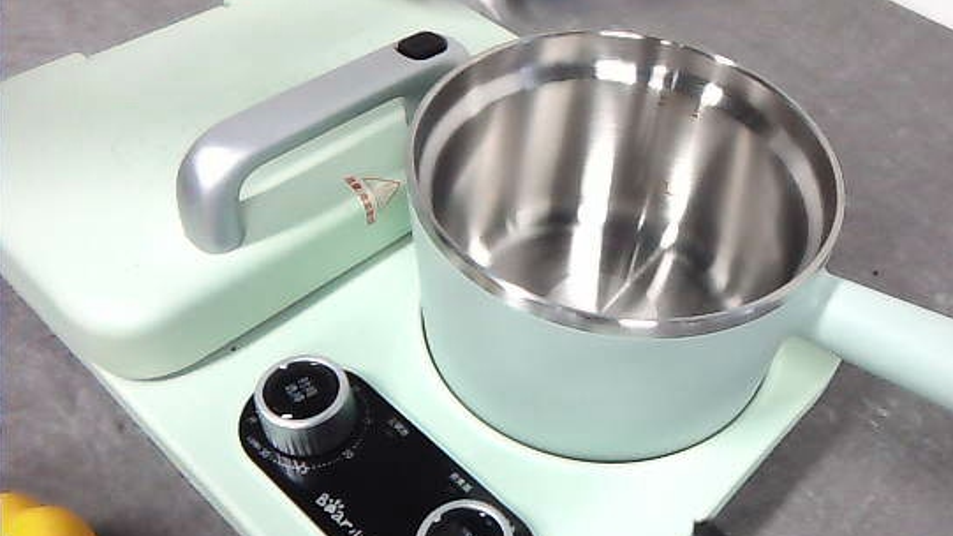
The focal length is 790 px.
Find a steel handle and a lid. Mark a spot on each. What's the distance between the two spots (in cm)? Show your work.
Steel handle: at (398, 71), depth ≈ 32.8 cm
Lid: at (101, 126), depth ≈ 34.4 cm
Gap in the image plane ≈ 13.3 cm
Depth gap = 34.4 − 32.8 = 1.6 cm
Total distance = √(gap in the image plane² + depth gap²) = √(13.3² + 1.6²) = 13.4 cm
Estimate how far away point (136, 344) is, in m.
0.292
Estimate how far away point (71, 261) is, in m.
0.299
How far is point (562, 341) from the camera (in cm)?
24.8
